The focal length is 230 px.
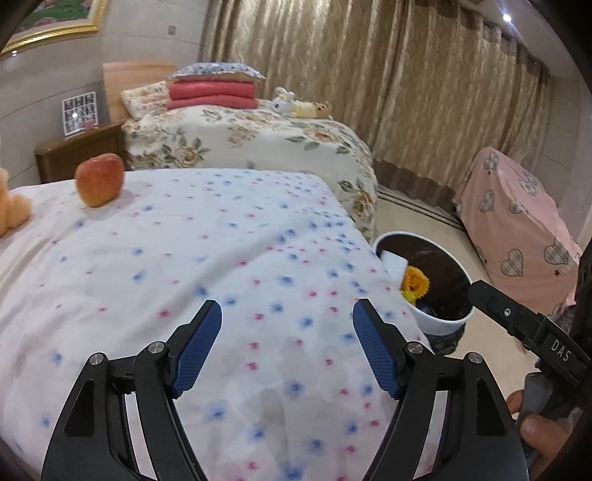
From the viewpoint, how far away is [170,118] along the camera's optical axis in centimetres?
99.0

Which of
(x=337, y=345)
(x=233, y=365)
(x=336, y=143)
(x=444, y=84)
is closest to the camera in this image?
(x=233, y=365)

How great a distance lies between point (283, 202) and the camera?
0.34 metres

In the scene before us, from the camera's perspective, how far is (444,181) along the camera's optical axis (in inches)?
66.47

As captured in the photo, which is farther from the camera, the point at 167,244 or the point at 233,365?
the point at 167,244

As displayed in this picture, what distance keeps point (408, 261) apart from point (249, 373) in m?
0.37

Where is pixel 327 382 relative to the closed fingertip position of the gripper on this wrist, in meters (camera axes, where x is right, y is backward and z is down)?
(0.031, -0.012, 0.067)

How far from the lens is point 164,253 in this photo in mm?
222

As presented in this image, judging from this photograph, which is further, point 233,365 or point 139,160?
point 139,160

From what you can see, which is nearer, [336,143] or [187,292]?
[187,292]

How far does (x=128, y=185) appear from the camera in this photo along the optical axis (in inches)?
13.06

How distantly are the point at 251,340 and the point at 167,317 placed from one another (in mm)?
72

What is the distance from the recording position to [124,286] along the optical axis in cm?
17.7

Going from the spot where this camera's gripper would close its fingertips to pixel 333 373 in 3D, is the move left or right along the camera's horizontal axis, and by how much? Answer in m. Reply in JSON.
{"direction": "right", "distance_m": 0.037}

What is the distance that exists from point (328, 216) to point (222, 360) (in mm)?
236

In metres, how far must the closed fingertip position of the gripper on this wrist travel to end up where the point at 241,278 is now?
0.10

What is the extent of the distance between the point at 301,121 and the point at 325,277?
3.448 ft

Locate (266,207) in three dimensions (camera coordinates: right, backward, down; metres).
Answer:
(-0.027, -0.326, -0.052)

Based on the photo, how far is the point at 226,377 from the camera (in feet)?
0.45

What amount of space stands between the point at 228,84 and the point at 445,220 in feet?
6.61

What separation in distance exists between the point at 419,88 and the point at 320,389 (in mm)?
2146

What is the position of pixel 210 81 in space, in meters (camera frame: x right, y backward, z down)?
(-0.452, -1.071, -0.978)

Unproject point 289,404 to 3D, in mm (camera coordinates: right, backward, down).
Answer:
(3, -126, 109)

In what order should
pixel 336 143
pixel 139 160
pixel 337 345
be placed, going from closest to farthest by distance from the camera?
pixel 337 345 < pixel 336 143 < pixel 139 160

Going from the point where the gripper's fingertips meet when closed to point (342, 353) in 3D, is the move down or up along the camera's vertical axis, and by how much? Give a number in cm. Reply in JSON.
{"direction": "down", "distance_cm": 5.4}

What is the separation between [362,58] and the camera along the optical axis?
1.36 metres

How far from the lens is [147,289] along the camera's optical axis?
0.592ft
